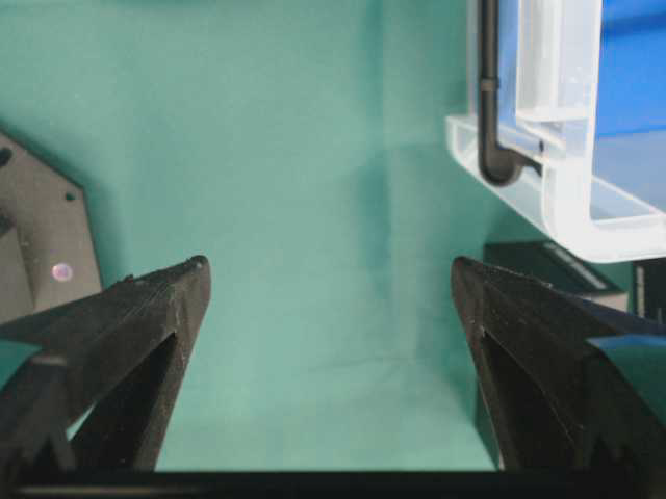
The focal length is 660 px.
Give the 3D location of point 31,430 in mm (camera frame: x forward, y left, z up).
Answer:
(87, 39, -25)

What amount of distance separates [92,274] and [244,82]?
14.3 cm

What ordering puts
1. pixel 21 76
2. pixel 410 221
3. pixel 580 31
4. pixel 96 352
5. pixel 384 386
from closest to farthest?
pixel 96 352, pixel 580 31, pixel 21 76, pixel 410 221, pixel 384 386

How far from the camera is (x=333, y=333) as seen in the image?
43.6 centimetres

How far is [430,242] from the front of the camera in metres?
0.42

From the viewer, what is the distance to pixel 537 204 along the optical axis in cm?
28.3

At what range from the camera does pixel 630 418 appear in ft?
0.29

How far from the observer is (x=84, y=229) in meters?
0.38

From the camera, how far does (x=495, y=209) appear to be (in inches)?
16.59

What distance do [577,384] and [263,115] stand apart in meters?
0.31

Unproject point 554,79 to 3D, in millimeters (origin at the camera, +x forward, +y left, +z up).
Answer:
(238, -84, 60)

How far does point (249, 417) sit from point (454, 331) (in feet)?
0.49

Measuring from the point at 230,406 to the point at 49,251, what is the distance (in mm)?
155

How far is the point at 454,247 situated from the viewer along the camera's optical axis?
427 millimetres

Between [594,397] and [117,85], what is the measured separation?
1.095 feet

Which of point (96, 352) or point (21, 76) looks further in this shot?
point (21, 76)

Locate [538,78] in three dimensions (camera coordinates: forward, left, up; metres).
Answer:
(0.241, -0.079, 0.061)

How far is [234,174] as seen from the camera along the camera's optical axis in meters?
0.39

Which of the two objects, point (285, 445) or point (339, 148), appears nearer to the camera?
point (339, 148)

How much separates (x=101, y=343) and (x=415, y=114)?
12.46 inches

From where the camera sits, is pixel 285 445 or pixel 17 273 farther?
pixel 285 445

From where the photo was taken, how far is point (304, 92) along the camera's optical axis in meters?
0.38

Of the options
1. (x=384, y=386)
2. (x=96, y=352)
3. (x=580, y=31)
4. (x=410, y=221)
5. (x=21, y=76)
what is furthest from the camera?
(x=384, y=386)
